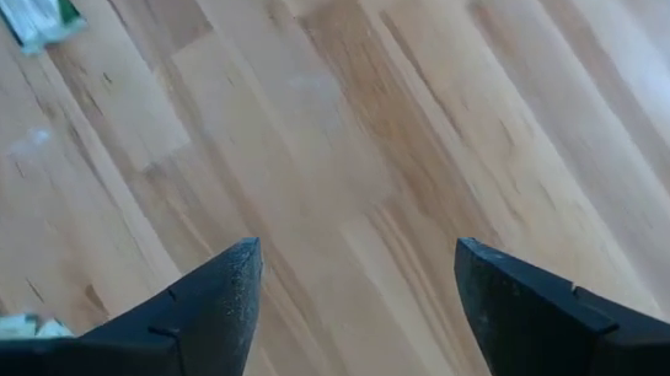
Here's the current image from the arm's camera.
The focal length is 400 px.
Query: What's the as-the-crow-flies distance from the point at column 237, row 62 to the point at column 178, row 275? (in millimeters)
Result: 125 mm
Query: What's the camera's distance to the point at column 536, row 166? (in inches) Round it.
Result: 9 in
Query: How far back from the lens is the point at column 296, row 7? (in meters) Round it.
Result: 0.23 m
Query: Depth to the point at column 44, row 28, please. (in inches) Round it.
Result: 9 in
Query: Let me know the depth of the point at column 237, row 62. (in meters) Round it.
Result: 0.23 m
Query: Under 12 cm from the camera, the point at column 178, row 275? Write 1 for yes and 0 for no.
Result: 0
